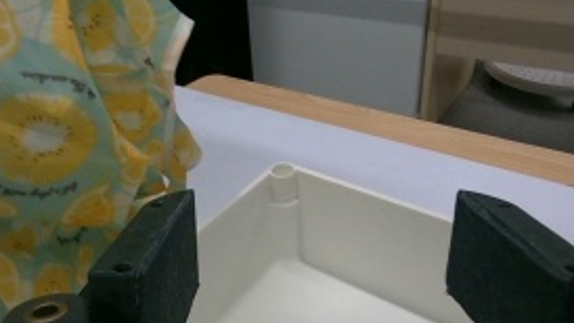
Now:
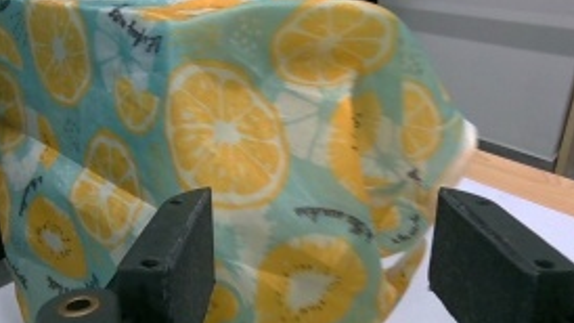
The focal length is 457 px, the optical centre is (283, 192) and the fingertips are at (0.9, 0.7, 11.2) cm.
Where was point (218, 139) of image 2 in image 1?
out of view
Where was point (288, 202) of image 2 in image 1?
[14, 67]
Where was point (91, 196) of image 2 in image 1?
out of view
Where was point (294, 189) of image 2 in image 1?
[22, 60]
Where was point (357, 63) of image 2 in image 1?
out of view
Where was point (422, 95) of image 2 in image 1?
out of view
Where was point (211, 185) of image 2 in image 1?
out of view
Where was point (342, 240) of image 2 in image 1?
[67, 97]
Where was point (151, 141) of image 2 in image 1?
out of view
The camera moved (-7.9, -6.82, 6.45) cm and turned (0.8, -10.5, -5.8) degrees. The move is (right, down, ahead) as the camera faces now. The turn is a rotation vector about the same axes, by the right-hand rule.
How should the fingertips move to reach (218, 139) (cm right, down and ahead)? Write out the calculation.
Match in image 1: out of view, so can't triangulate
Depth ≈ 16.3 cm
Right of the camera = (x - centre x) * depth / focal length = (218 - 283) * 16.3 / 457 = -2.3 cm
Down from the camera = (y - centre y) * depth / focal length = (139 - 192) * 16.3 / 457 = -1.9 cm
Offset = (right, down, depth) - fingertips = (-2.3, -1.9, 16.3) - (0.9, 0.7, 11.2) = (-3.2, -2.6, 5.1) cm
Is that point where the fingertips would close? no
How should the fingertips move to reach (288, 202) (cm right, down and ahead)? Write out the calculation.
Match in image 1: (14, 67)
Lens distortion: small
Corrected for the turn = (14, 67) rotated by (-0.8, 10.5, 5.8) degrees = (130, 63)
Shift in x = 130 - 288 = -158 px
Pixels from centre = 130 - 283 = -153 px
Depth = (focal length * move right - pixels from centre * move ahead) / shift = (457 * (-7.9) - (-153) * 6.45) / (-158) = (-3610.3 - (-986.85)) / (-158) = -2623.45 / (-158) = 16.6 cm
Right of the camera = (x - centre x) * depth / focal length = (288 - 283) * 16.6 / 457 = 0.2 cm
Down from the camera = (y - centre y) * depth / focal length = (202 - 192) * 16.6 / 457 = 0.4 cm
Offset = (right, down, depth) - fingertips = (0.2, 0.4, 16.6) - (0.9, 0.7, 11.2) = (-0.7, -0.3, 5.4) cm
Is that point where the fingertips would close? no
